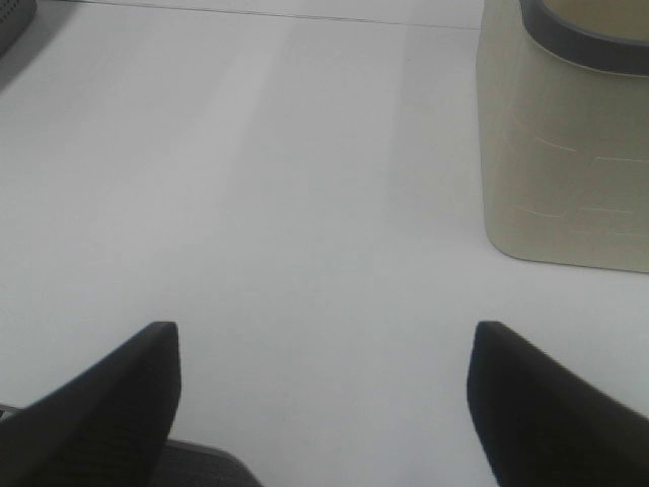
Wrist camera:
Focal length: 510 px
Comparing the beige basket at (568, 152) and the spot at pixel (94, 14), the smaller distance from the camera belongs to the beige basket at (568, 152).
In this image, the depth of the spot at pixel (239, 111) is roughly 573 millimetres.
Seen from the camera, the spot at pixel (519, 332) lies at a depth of 383 millimetres.
